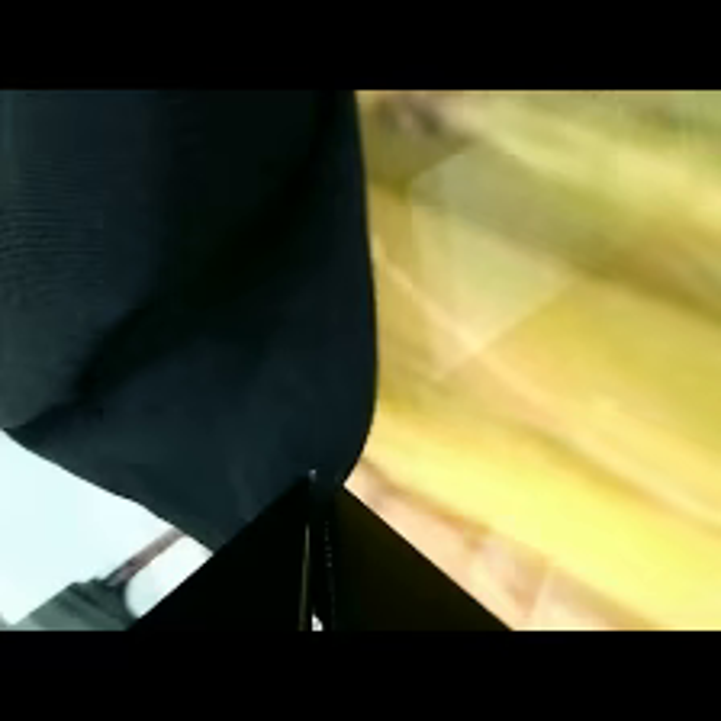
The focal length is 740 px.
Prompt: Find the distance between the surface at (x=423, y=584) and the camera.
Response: 135 mm

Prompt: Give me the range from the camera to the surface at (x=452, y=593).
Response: 132 mm

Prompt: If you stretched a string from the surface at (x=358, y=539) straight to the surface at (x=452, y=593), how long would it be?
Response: 28 mm

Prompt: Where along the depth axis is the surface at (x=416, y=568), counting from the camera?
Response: 143 mm

